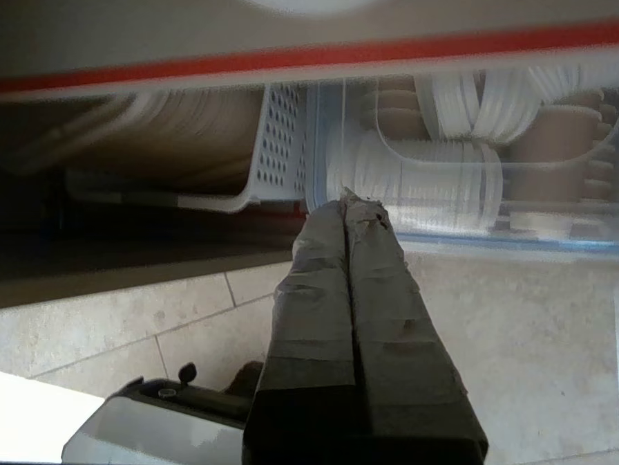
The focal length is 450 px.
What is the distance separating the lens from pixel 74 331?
0.895 meters

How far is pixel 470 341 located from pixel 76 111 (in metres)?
0.559

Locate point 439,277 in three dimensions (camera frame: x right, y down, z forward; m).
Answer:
(0.189, 0.066, 0.648)

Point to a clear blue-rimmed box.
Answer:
(553, 227)

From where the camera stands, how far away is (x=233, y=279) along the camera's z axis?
2.534ft

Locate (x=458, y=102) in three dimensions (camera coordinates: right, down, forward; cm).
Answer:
(12.2, -10.6, 36.5)

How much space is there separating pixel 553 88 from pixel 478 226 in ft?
0.407

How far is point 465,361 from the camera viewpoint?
634 millimetres

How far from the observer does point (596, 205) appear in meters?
0.327

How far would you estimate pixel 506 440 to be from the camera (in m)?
0.610

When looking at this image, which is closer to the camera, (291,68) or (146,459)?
(291,68)

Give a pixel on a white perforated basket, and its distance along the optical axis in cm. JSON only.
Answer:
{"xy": [278, 144], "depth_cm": 48.2}

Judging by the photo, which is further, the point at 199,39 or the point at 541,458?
the point at 541,458

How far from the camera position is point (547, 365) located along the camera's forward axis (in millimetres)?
594

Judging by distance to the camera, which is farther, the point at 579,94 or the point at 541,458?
the point at 541,458

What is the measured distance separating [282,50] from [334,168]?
0.201 meters

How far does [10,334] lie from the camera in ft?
3.155

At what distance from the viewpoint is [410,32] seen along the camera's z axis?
18.2 centimetres

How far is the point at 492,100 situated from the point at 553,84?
0.047 m
